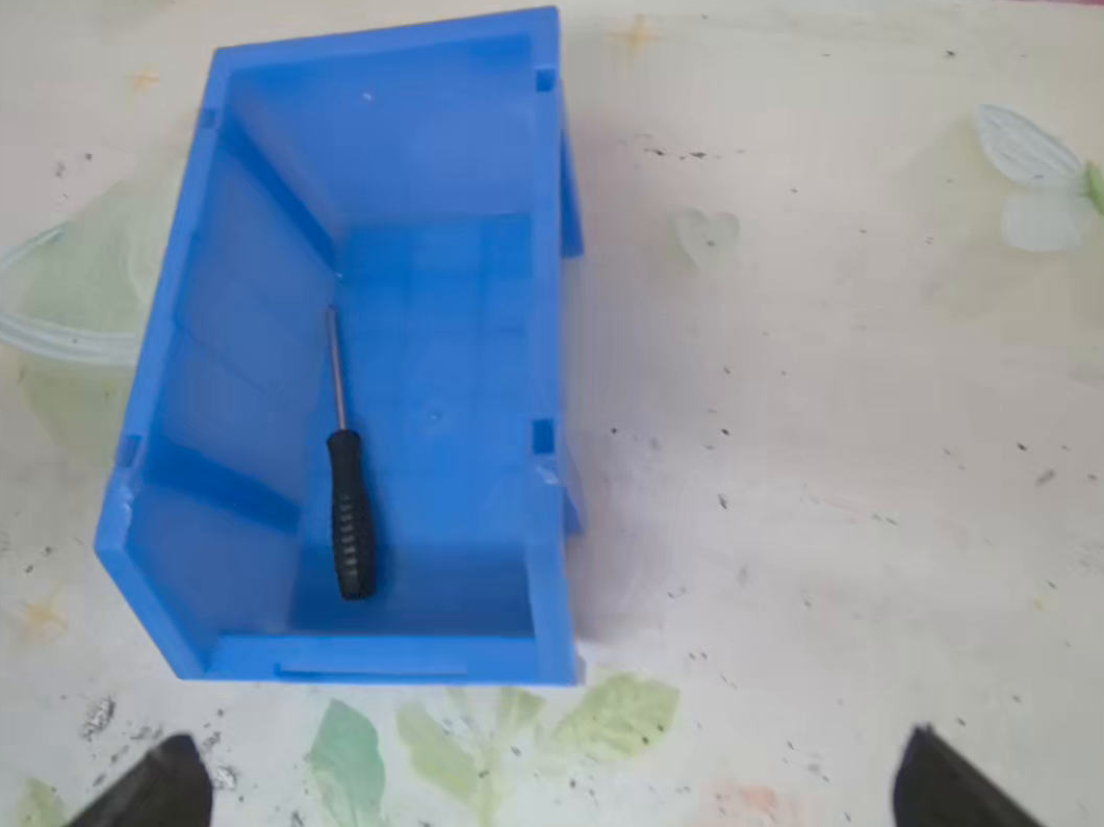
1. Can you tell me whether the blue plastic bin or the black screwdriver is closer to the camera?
black screwdriver
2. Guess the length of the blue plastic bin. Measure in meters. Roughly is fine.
0.24
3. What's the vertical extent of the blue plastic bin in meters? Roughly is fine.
0.11
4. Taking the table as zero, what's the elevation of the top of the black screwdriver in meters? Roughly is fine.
0.02
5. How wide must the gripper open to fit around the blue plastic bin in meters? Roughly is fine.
0.15
